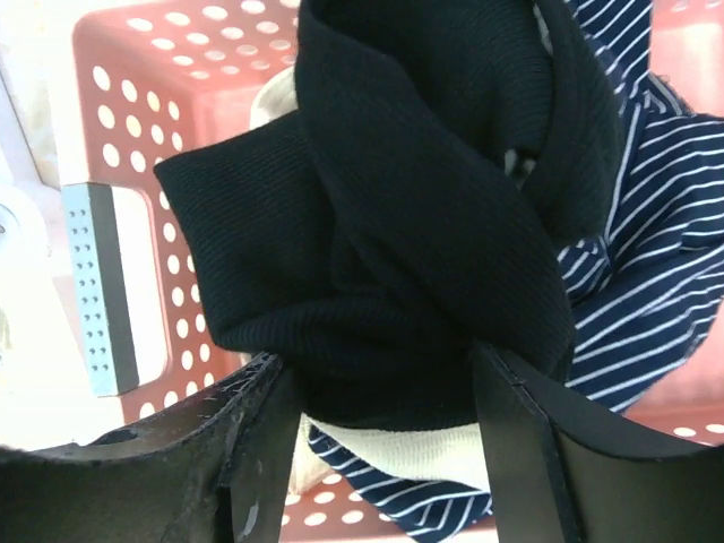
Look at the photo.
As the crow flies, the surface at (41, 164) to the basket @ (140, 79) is 11 cm.
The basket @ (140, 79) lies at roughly 21 cm from the camera.
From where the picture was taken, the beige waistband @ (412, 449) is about 15 cm away.
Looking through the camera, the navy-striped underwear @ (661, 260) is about 16 cm away.
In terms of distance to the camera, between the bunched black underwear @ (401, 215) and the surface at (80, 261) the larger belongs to the surface at (80, 261).
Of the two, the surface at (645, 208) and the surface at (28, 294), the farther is the surface at (28, 294).
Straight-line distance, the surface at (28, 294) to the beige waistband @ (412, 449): 24 cm.
